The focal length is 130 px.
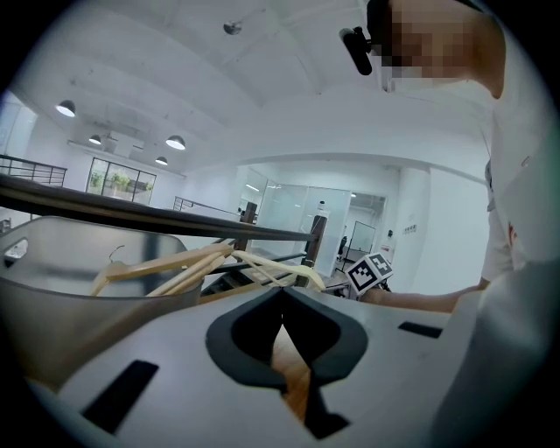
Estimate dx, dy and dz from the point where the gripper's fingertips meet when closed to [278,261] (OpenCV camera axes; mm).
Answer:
(-24, 242, 916)

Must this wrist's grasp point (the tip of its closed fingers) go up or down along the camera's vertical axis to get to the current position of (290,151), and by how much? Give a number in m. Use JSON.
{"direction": "up", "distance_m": 1.242}

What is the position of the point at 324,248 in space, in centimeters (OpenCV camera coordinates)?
(121.0, 67.7, 357.0)

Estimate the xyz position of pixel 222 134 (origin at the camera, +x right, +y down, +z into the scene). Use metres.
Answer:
(-1.794, -2.774, 3.458)

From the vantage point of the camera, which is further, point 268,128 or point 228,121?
point 228,121

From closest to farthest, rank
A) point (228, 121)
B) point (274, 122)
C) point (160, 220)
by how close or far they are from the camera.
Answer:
point (160, 220), point (274, 122), point (228, 121)

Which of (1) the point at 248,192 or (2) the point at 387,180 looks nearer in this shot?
(2) the point at 387,180

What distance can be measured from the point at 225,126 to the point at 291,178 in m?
2.703

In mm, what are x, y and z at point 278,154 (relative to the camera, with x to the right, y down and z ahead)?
(-36, -1205, 2146)

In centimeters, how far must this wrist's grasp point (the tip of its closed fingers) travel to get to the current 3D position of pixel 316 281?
32.8

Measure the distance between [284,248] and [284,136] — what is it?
311.7 centimetres

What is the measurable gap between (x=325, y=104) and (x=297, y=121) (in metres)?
0.562

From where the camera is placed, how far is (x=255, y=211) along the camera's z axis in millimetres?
2594

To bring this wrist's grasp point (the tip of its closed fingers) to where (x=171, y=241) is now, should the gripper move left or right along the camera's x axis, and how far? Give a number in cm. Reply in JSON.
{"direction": "left", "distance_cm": 29.1}

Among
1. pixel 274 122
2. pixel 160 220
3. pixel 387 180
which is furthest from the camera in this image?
pixel 387 180

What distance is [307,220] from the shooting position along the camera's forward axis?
389.7 cm

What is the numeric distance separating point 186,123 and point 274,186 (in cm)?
377.8

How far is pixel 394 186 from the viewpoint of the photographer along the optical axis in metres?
2.636

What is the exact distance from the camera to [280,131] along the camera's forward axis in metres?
2.200

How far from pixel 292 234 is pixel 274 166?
151.24 inches

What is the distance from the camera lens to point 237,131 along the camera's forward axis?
301.2cm

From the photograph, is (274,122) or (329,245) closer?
(274,122)

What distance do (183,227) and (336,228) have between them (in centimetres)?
355.6

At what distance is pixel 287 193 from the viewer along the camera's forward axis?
4379mm

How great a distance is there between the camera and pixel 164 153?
4326 millimetres

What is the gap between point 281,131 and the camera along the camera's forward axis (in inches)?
86.11

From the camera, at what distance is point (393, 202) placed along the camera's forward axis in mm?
2612
